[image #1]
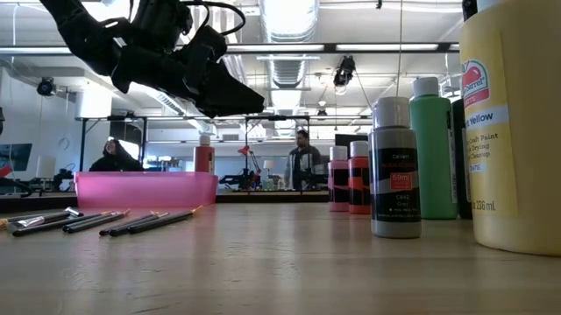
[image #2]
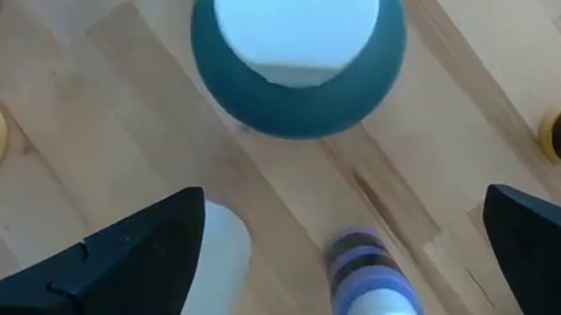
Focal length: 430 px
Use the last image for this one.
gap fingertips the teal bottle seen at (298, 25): 0.055 meters.
